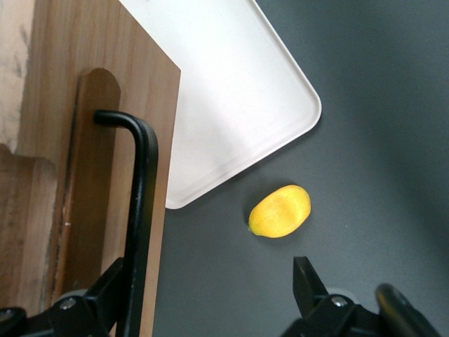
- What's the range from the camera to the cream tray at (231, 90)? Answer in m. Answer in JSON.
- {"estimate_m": 0.383}
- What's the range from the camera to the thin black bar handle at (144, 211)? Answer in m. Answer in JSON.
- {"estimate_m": 0.124}
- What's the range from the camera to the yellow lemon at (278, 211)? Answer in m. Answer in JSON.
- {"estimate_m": 0.330}
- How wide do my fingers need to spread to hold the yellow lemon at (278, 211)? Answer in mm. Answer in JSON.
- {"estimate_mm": 53}
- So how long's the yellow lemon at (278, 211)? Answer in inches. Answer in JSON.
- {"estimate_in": 3.3}
